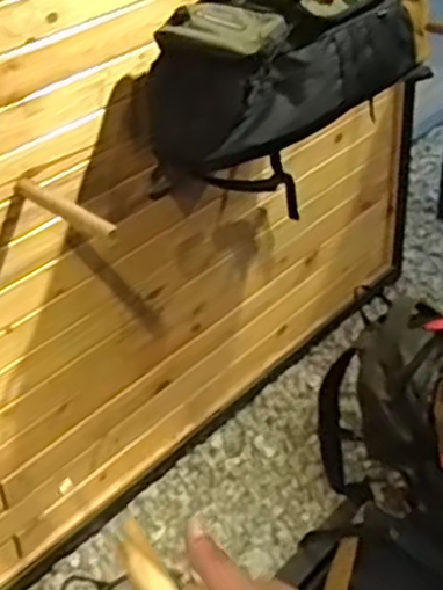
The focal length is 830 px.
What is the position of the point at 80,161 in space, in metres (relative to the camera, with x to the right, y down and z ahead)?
(-0.223, -0.211, 1.303)

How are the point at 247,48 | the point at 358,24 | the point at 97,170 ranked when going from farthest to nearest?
the point at 97,170
the point at 358,24
the point at 247,48

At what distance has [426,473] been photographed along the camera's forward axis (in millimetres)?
1562

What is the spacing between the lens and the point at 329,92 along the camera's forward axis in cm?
121.3

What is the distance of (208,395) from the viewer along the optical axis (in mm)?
1830

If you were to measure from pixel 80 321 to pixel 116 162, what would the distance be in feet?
0.936

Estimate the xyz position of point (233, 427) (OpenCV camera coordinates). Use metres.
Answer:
(0.027, 0.287, 1.902)

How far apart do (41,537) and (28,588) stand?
12.1 cm

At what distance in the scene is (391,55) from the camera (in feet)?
4.180

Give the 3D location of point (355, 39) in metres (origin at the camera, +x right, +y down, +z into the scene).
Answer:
(0.200, -0.380, 1.207)

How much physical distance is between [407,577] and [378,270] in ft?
2.771

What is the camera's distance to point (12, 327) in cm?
133.7

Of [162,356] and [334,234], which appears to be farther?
[334,234]

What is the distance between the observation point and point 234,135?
119.2cm

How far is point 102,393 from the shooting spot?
156.8 cm

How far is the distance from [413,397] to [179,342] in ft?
1.513

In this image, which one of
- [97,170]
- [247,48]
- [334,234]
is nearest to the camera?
[247,48]

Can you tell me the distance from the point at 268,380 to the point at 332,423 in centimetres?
20.1

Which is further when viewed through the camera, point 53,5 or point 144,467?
point 144,467

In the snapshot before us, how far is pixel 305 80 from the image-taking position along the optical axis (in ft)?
3.888

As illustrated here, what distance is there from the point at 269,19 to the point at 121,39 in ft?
0.837

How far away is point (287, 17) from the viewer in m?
1.152

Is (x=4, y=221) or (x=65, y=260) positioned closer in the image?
(x=4, y=221)
